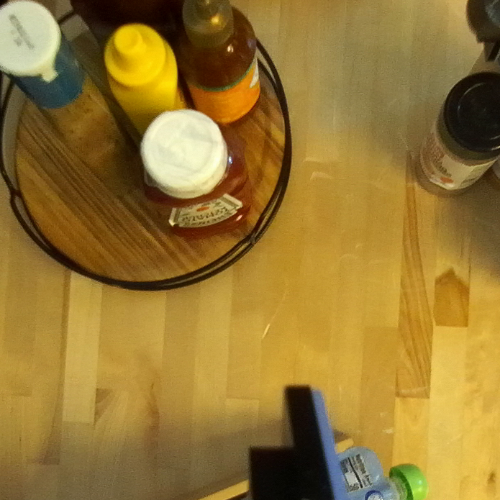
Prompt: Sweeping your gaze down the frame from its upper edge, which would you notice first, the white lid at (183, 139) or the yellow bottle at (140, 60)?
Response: the yellow bottle

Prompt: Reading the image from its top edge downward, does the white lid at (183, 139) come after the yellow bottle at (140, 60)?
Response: yes

